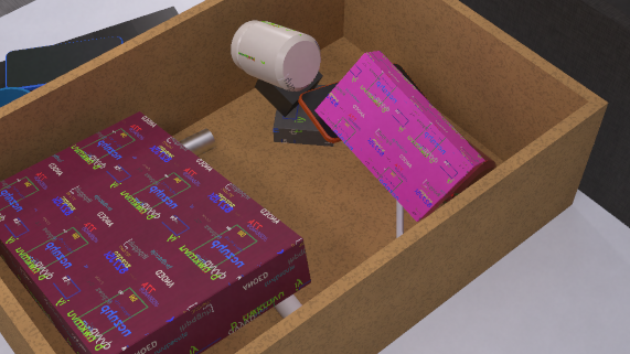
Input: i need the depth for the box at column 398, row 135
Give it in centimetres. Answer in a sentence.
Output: The picture puts the box at column 398, row 135 at a depth of 98.2 centimetres.
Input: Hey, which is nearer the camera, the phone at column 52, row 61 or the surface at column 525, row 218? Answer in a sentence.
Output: Between the phone at column 52, row 61 and the surface at column 525, row 218, the one more in the foreground is the surface at column 525, row 218.
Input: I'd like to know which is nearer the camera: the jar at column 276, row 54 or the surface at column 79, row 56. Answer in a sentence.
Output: Depth-wise, of the jar at column 276, row 54 and the surface at column 79, row 56, the nearer is the jar at column 276, row 54.
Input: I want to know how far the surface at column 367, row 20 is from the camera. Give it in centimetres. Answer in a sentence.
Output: Looking through the camera, the surface at column 367, row 20 is about 121.5 centimetres away.
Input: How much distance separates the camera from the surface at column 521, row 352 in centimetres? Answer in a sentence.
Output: The depth at the surface at column 521, row 352 is 98.1 centimetres.
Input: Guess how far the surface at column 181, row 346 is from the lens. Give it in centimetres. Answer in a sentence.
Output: The surface at column 181, row 346 lies at roughly 79.9 centimetres from the camera.
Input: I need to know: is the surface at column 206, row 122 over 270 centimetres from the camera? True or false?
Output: False
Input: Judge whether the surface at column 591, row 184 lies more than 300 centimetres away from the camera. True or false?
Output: False
